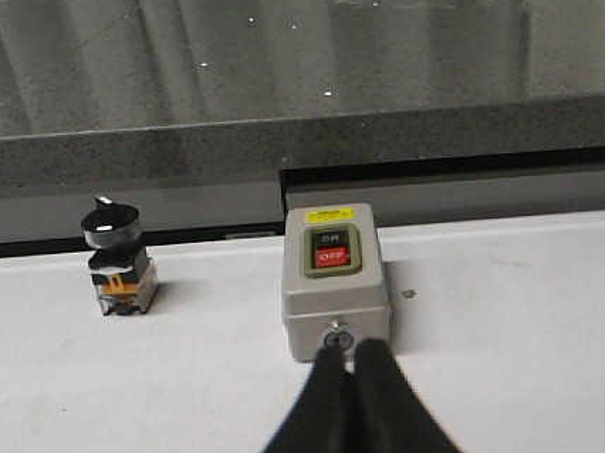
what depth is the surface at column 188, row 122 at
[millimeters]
495 mm.
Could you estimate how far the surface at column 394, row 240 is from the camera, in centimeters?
51.0 cm.
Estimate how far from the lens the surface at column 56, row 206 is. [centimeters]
53.3 cm.
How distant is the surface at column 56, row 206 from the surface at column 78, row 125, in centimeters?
6.6 cm.
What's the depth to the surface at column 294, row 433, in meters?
0.085 m.
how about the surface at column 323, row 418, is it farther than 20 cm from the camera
Nope.
